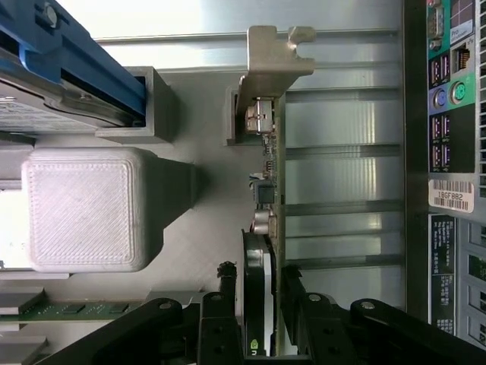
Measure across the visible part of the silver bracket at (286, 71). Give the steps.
Physical size: about 1.9 cm
Edges: (248, 70), (313, 72)
Size in pixels = sqrt((313 - 248)^2 + (72 - 70)^2) = 65 px
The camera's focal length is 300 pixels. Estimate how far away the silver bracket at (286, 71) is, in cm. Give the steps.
Distance = focal length * physical size / size in pixels = 300 * 1.9 / 65 = 8.8 cm
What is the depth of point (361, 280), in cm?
21.5
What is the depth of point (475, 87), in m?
0.15
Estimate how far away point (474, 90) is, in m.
0.16
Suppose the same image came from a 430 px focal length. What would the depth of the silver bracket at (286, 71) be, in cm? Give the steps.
Distance = focal length * physical size / size in pixels = 430 * 1.9 / 65 = 12.6 cm
